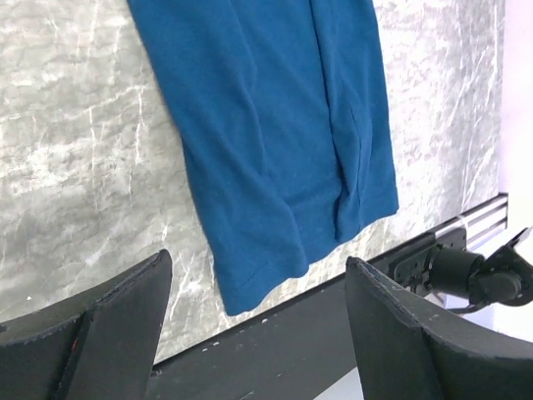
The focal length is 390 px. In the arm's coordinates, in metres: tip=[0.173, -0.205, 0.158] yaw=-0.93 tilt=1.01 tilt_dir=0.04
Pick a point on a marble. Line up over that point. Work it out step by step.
Marble: at (74, 190)
Spot straight below the gripper: (118, 224)
Offset right in the picture ~ -0.027 m
Offset up in the picture ~ 0.024 m
Picture right, in the arm's axes = (cos(yaw), sin(yaw)) = (cos(-0.93), sin(-0.93)) = (0.598, -0.802)
Picture up, in the arm's axes = (-sin(yaw), cos(yaw)) = (0.802, 0.598)
Move = offset right * picture right + offset up * picture up = -0.027 * (0.598, -0.802) + 0.024 * (0.802, 0.598) = (0.003, 0.036) m
Goal = tip + move = (0.173, -0.205) + (0.003, 0.036) = (0.176, -0.169) m
Distance to move = sqrt(0.003**2 + 0.036**2) = 0.036 m
Already lined up (within 0.02 m)? 0.036 >= 0.02, so no
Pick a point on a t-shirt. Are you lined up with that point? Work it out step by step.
T-shirt: at (268, 65)
Spot straight below the gripper: (118, 224)
Offset right in the picture ~ 0.122 m
Offset up in the picture ~ 0.125 m
Picture right, in the arm's axes = (cos(yaw), sin(yaw)) = (cos(-0.93), sin(-0.93)) = (0.598, -0.802)
Picture up, in the arm's axes = (-sin(yaw), cos(yaw)) = (0.802, 0.598)
Move = offset right * picture right + offset up * picture up = 0.122 * (0.598, -0.802) + 0.125 * (0.802, 0.598) = (0.173, -0.023) m
Goal = tip + move = (0.173, -0.205) + (0.173, -0.023) = (0.346, -0.228) m
Distance to move = sqrt(0.173**2 + (-0.023)**2) = 0.175 m
Lined up (within 0.02 m)? 0.175 >= 0.02, so no
